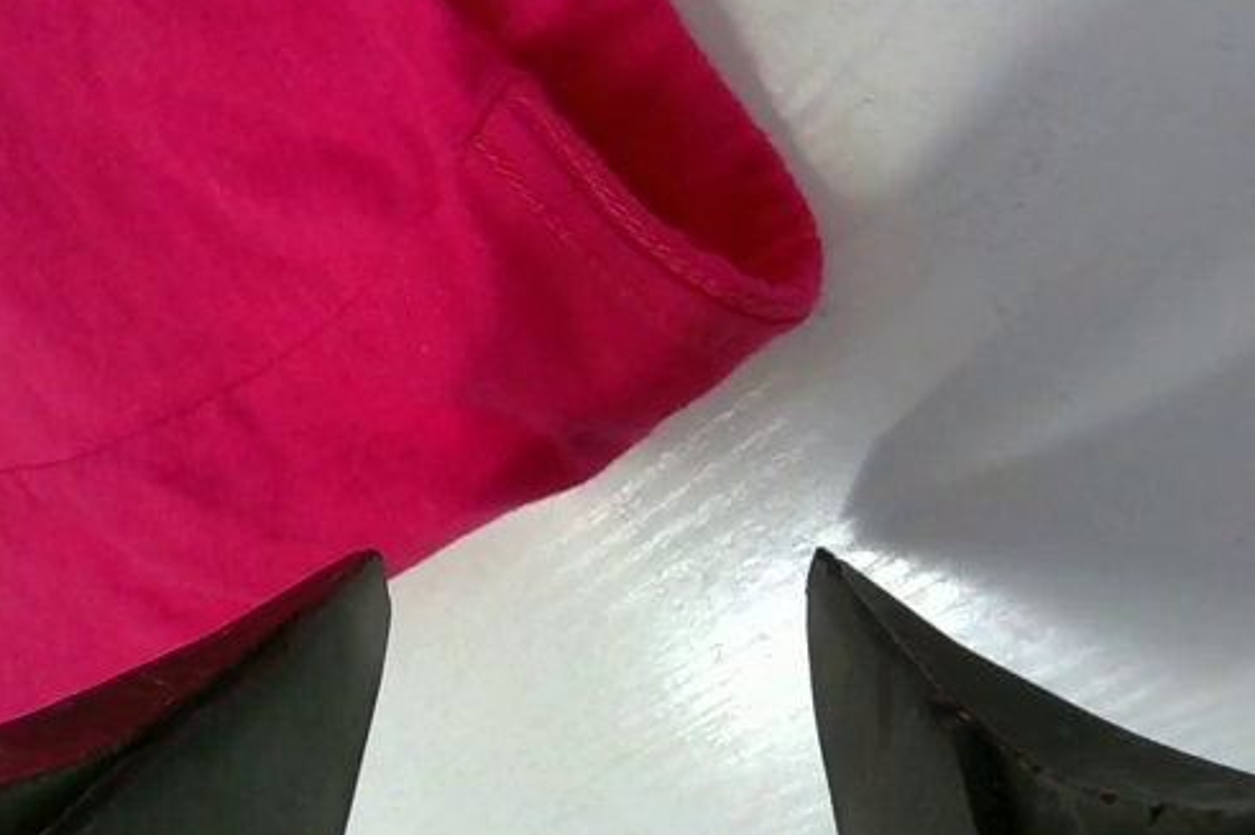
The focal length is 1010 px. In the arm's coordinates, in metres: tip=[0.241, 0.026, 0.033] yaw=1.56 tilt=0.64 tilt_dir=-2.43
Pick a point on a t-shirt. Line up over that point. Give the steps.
T-shirt: pixel (152, 182)
Going straight down, the gripper lands at: (672, 503)
Error right in the picture ≈ -0.106 m
Error up in the picture ≈ 0.049 m
Picture right, in the arm's axes = (cos(yaw), sin(yaw)) = (cos(1.56), sin(1.56)) = (0.011, 1.000)
Picture up, in the arm's axes = (-sin(yaw), cos(yaw)) = (-1.000, 0.011)
Move = error right × picture right + error up × picture up = -0.106 × (0.011, 1.000) + 0.049 × (-1.000, 0.011) = (-0.050, -0.105) m
New position = tip + move = (0.241, 0.026) + (-0.050, -0.105) = (0.191, -0.079) m
Length of the move = √((-0.050)² + (-0.105)²) = 0.116 m
Already lined up (within 0.02 m)? 0.116 ≥ 0.02, so no
